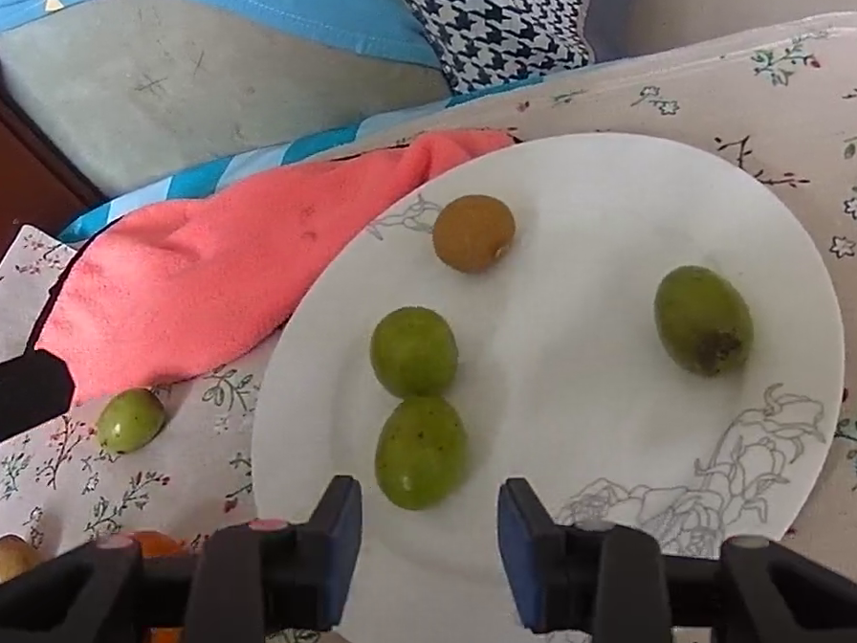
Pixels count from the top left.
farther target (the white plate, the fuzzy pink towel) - the fuzzy pink towel
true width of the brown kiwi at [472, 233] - 1 inch
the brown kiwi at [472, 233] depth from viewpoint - 10 inches
